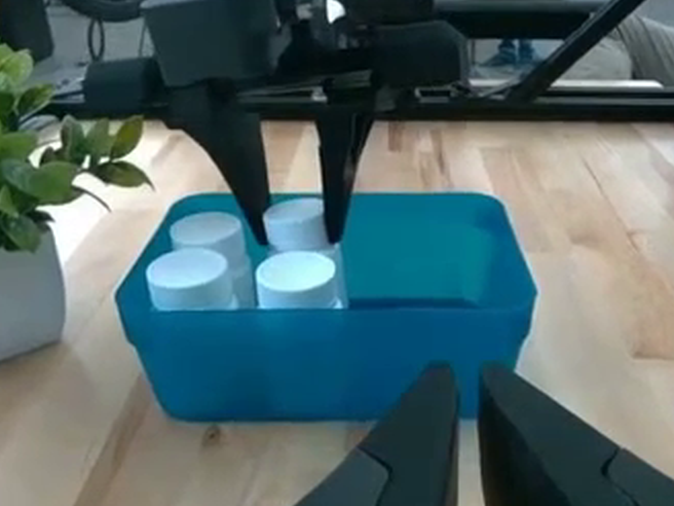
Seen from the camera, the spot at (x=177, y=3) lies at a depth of 252 mm.
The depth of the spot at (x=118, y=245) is 502 mm.
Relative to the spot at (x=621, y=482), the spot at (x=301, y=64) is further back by 238 mm.
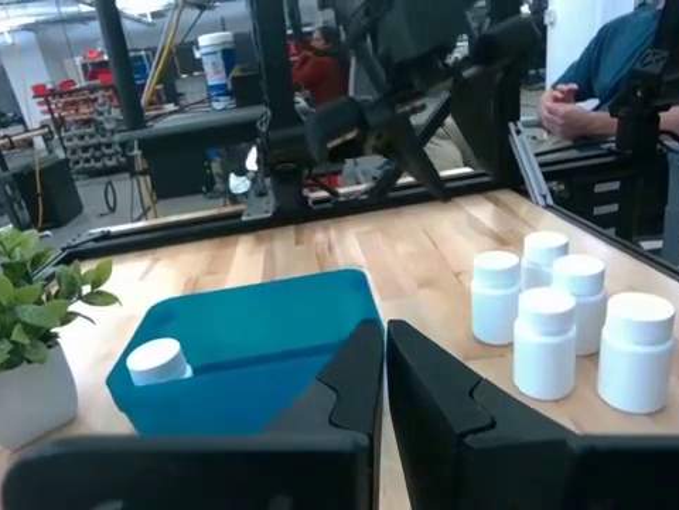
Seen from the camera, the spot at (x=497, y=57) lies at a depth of 347 mm.
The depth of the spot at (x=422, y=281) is 525 mm.
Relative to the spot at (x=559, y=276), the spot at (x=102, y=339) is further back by 157 mm.
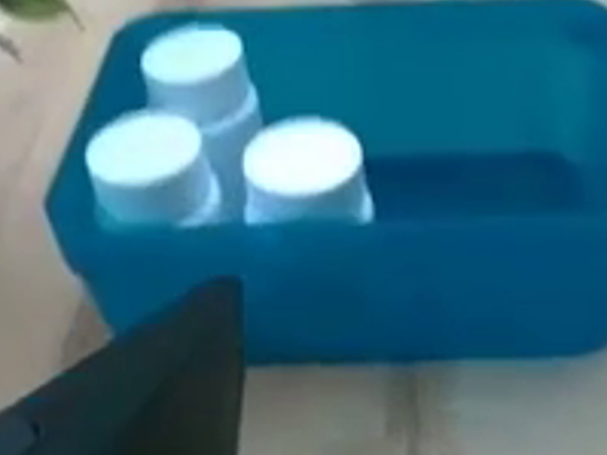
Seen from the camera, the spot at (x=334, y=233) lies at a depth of 292 mm.
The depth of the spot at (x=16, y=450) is 70 mm.
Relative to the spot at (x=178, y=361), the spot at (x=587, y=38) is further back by 287 mm.
